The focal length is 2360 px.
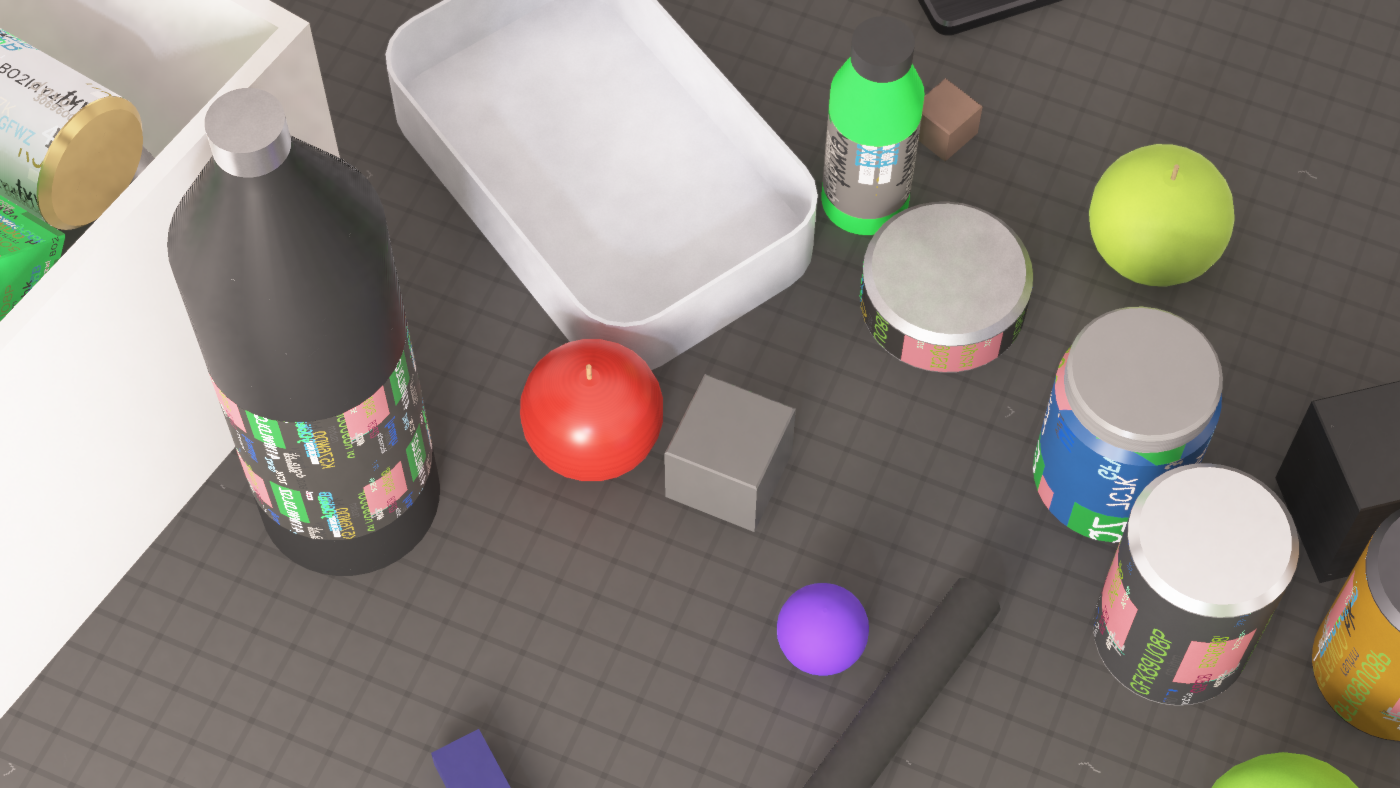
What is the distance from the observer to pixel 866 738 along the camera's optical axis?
41.89 inches

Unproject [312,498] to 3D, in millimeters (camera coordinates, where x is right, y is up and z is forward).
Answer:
(-174, -47, 1057)

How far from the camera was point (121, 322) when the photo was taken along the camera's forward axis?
1.01m

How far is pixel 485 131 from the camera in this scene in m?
1.25

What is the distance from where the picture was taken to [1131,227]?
116.4cm

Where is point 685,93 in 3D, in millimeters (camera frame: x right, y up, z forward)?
(-8, 162, 1266)

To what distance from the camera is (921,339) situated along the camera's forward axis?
3.802 ft

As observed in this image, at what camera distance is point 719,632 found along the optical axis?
1117mm

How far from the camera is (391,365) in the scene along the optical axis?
100.2 centimetres

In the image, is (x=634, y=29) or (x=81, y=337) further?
(x=634, y=29)

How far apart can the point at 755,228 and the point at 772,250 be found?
59mm

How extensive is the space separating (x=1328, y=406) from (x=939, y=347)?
0.621 ft

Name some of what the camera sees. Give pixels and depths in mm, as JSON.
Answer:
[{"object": "bottle", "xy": [872, 128], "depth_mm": 1144}]

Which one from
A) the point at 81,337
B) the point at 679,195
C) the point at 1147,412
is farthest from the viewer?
the point at 679,195

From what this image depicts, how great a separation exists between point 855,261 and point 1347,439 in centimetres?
27.2

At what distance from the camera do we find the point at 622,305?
1201 mm

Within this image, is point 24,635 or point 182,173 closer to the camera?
point 182,173

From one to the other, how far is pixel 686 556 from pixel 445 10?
327 millimetres
